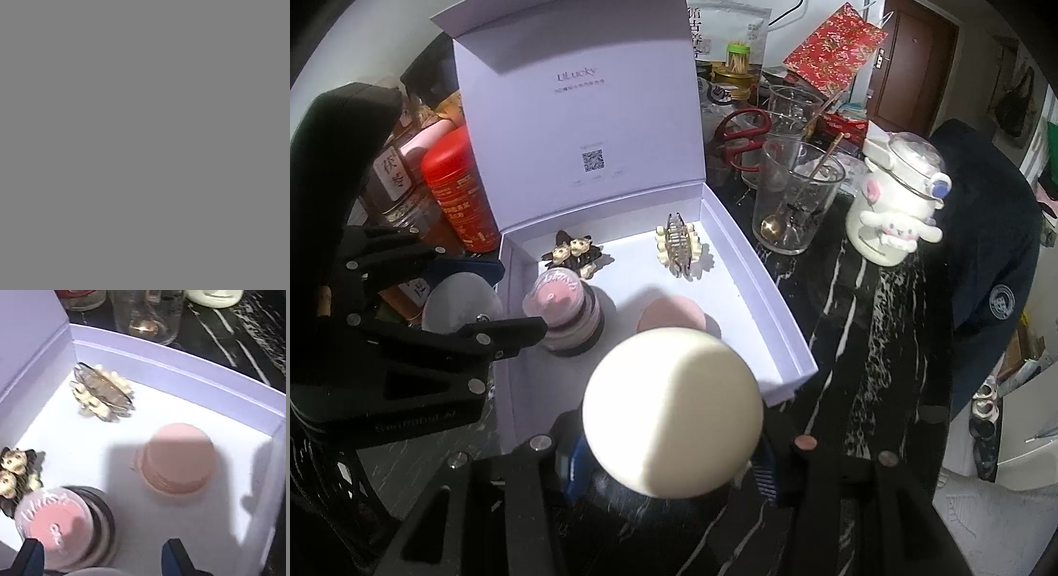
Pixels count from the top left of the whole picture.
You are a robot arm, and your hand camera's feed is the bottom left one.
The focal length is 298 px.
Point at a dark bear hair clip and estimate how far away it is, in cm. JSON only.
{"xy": [11, 478], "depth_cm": 21.3}
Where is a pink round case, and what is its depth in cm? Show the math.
Position in the image: (178, 458)
Opposite edges: (150, 437), (206, 484)
Apparent size = sqrt((206 - 150)^2 + (484 - 437)^2) = 73 px
True size ≈ 5.4 cm
Distance = focal length * true size / apparent size = 298 * 5.4 / 73 = 22.0 cm
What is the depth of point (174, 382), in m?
0.269
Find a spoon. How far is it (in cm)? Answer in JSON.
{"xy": [144, 327], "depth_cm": 29.5}
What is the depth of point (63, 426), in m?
0.278
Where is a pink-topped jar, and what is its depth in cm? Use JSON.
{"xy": [65, 528], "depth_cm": 19.0}
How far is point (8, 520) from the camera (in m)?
0.239
